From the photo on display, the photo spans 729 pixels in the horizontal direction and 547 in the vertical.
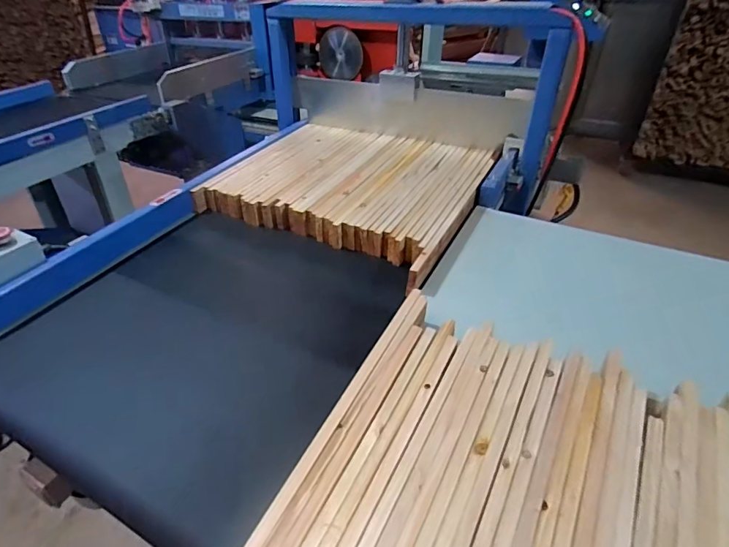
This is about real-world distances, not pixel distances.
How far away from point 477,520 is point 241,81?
2149 mm

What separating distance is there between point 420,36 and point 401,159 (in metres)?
1.253

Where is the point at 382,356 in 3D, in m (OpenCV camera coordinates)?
(0.023, 0.110, 0.597)

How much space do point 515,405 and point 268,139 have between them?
3.516 feet

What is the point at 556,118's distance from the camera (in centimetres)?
109.8

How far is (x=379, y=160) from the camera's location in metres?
1.181

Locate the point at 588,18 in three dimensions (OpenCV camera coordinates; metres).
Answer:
(1.083, -1.240, 2.279)

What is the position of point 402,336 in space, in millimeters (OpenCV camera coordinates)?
(51, 87, 630)

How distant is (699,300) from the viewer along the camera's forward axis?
879 mm

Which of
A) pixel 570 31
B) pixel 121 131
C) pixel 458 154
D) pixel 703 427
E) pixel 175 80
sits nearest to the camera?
pixel 703 427

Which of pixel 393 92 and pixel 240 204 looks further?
pixel 393 92

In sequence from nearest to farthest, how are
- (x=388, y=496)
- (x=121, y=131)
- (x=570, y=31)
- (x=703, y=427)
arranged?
(x=388, y=496)
(x=703, y=427)
(x=570, y=31)
(x=121, y=131)

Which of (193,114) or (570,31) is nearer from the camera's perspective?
(570,31)

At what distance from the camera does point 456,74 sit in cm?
221.9

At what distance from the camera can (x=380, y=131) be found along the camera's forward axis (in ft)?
4.297

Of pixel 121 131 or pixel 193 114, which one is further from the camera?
pixel 193 114

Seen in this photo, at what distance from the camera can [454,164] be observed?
3.777ft

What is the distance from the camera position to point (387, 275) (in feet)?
2.913

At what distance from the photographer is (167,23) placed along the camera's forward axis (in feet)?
7.731

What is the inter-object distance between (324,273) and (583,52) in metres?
0.726

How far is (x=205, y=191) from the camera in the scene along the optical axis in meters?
1.045

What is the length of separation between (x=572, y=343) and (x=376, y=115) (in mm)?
786

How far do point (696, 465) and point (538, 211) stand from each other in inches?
56.40
